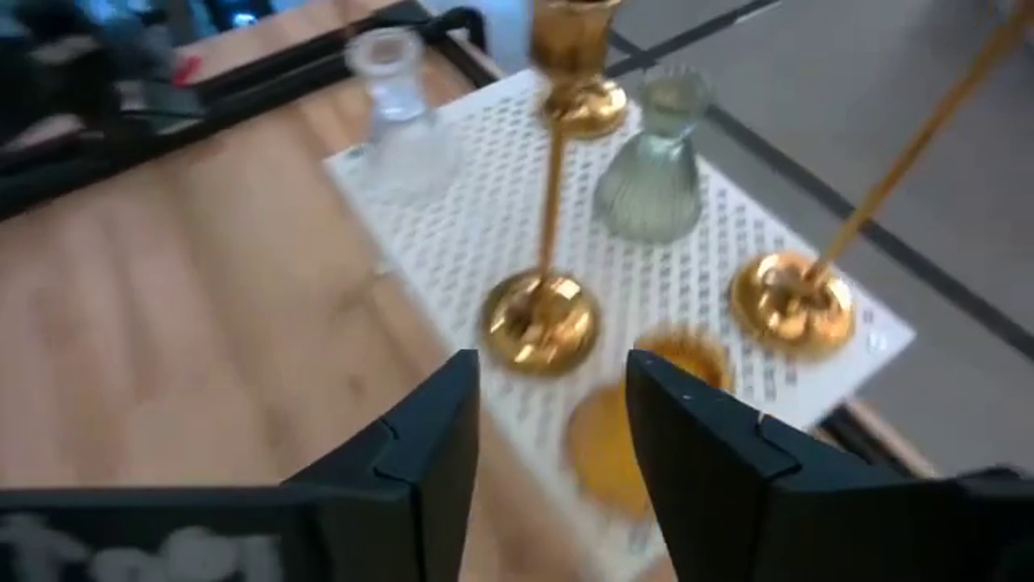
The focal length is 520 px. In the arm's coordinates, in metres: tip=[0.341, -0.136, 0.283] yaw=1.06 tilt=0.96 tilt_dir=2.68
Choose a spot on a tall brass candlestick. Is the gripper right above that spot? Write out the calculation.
Tall brass candlestick: pixel (792, 304)
Spot straight below the gripper: (559, 523)
Gap right in the picture ≈ 0.130 m
Gap up in the picture ≈ 0.106 m
Picture right, in the arm's axes = (cos(yaw), sin(yaw)) = (cos(1.06), sin(1.06)) = (0.489, 0.872)
Picture up, in the arm's axes = (-sin(yaw), cos(yaw)) = (-0.872, 0.489)
Move = gap right × picture right + gap up × picture up = 0.130 × (0.489, 0.872) + 0.106 × (-0.872, 0.489) = (-0.029, 0.165) m
Goal = tip + move = (0.341, -0.136) + (-0.029, 0.165) = (0.312, 0.029) m
Length of the move = √((-0.029)² + 0.165²) = 0.168 m
Lined up (within 0.02 m)? 0.168 ≥ 0.02, so no
